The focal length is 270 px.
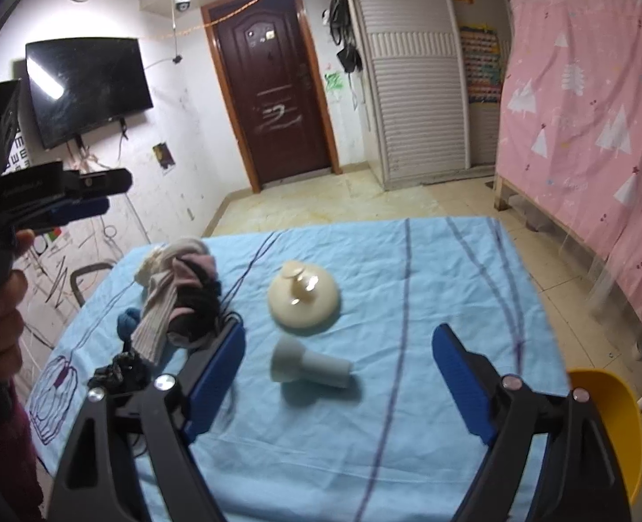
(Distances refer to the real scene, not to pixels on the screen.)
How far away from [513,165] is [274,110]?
6.710ft

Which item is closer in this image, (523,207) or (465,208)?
(523,207)

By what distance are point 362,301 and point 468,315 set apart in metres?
0.085

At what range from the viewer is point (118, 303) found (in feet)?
0.970

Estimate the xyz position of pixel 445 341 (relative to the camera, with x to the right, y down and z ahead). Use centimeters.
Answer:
(5.0, 3.3, 10.0)

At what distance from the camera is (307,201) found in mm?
2200

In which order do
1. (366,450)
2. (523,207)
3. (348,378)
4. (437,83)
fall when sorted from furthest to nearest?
(437,83) → (523,207) → (348,378) → (366,450)

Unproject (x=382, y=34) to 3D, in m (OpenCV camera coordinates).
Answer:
(0.381, -1.518, 1.316)

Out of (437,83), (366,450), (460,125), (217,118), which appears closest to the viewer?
(366,450)

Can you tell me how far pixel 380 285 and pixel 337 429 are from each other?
12.4 cm

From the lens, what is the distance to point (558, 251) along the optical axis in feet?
3.293

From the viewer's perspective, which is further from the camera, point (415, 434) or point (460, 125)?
point (460, 125)

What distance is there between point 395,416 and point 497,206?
1.844m

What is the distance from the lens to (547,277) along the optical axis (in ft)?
3.254

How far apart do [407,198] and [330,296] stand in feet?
6.099

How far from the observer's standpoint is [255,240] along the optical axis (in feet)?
1.079

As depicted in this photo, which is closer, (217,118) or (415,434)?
(415,434)

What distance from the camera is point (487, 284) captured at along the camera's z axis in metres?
0.191

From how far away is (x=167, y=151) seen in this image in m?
1.611

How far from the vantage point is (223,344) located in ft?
0.300

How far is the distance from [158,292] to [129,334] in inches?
2.31

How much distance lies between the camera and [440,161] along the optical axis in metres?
1.890

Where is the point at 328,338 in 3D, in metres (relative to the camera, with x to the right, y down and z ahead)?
(0.005, 0.057, 0.195)
